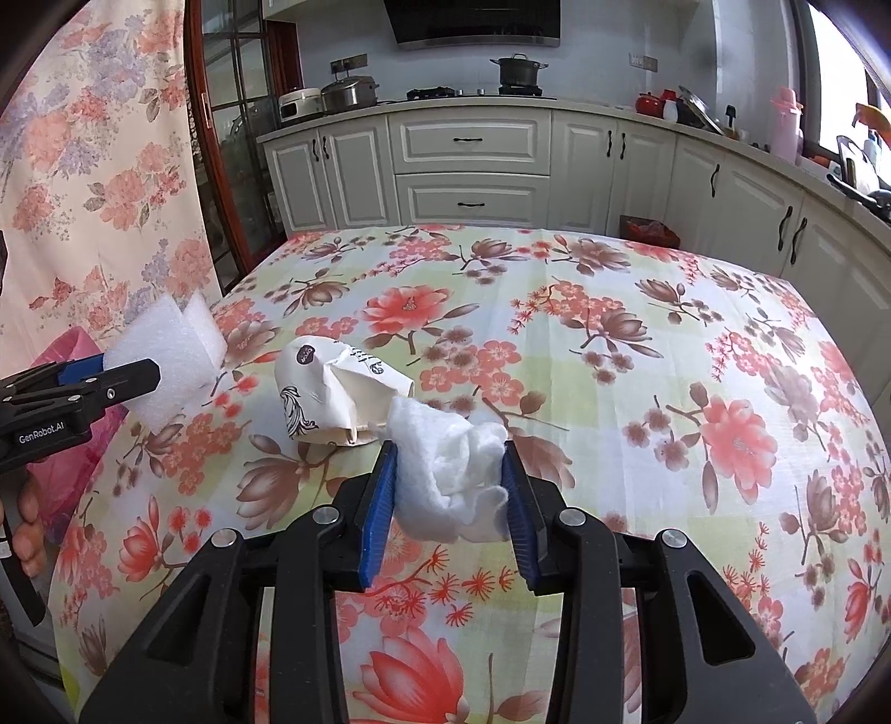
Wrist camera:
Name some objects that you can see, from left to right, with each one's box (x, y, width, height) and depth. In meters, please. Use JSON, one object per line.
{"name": "silver rice cooker", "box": [279, 88, 45, 35], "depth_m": 1.370}
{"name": "silver rice cooker", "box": [321, 76, 58, 37], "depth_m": 1.280}
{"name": "black gas stove", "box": [407, 86, 50, 15], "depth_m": 1.288}

